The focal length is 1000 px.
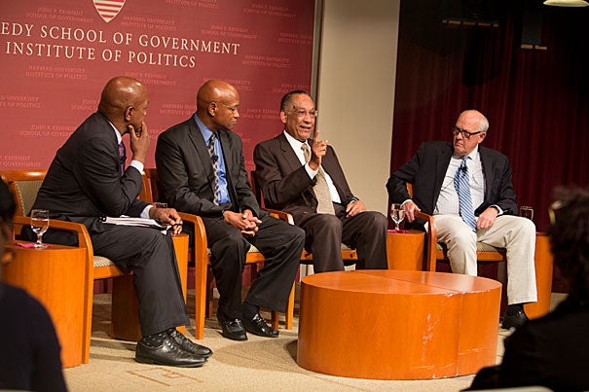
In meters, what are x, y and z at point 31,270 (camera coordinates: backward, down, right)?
(-4.20, 0.32, -1.11)

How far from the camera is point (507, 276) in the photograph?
5.98m

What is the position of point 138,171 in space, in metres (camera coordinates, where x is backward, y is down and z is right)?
(-4.74, -0.12, -0.74)

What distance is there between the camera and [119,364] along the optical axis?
14.4 feet

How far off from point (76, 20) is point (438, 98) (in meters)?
3.01

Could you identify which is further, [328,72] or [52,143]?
[328,72]

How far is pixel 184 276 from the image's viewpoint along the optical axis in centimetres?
496

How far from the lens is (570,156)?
8078 millimetres

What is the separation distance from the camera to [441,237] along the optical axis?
591 cm

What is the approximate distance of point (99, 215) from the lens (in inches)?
181

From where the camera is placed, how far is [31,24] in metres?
5.80

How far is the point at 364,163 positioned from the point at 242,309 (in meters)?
2.26

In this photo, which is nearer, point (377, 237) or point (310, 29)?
point (377, 237)

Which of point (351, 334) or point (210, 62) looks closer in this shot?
point (351, 334)

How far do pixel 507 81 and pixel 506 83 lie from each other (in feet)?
0.06

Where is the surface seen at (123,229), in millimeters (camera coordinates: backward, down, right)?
(-4562, 152, -785)

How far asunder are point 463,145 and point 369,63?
1280mm

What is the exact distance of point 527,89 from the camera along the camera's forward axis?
7906mm

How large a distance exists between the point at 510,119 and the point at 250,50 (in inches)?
93.6

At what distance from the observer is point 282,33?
6.85 m

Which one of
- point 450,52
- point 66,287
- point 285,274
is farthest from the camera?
point 450,52

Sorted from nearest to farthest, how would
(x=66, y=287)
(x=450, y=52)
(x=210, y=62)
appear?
(x=66, y=287) → (x=210, y=62) → (x=450, y=52)

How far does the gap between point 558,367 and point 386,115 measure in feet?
17.7
